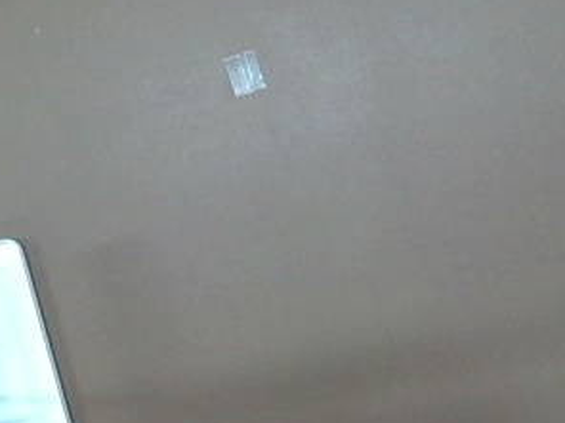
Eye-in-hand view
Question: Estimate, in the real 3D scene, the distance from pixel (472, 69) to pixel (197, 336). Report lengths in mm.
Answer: 293

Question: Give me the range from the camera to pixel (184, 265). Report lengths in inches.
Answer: 22.8

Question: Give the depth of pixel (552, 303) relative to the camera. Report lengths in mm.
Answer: 563

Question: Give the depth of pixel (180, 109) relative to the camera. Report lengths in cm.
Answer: 57.6

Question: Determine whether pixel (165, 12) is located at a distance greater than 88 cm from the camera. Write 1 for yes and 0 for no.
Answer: 0

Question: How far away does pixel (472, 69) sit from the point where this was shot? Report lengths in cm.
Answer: 56.2

